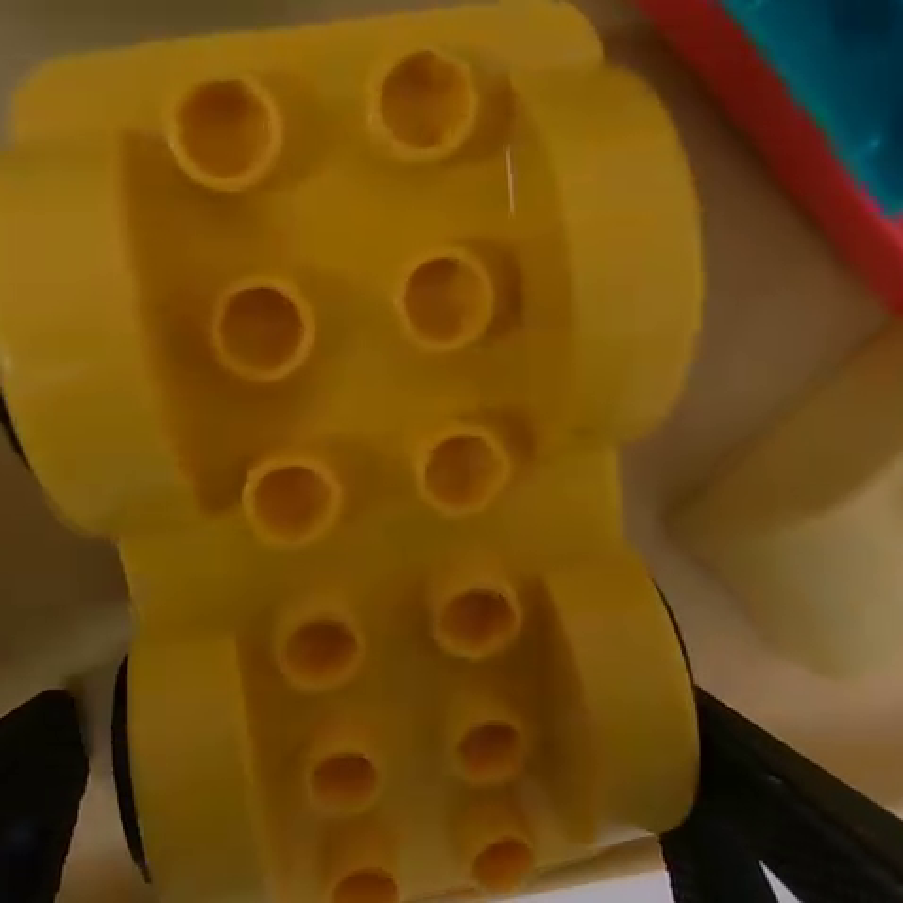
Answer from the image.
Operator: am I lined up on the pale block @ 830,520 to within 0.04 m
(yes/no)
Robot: no
